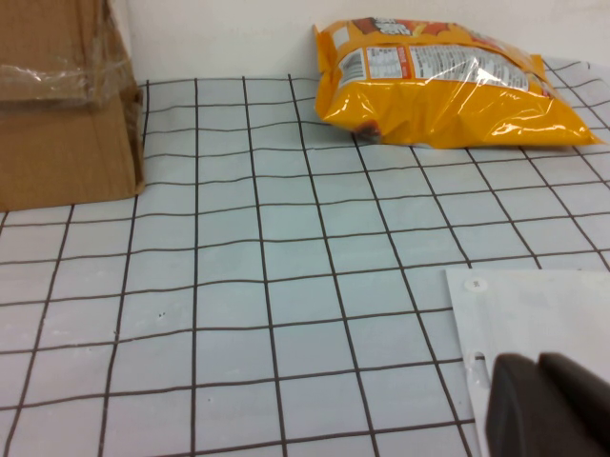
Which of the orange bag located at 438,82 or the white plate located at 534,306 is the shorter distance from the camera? the white plate
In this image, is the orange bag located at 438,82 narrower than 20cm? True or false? true
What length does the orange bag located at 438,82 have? 21.8cm
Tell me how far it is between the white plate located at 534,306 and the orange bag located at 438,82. 21.4cm
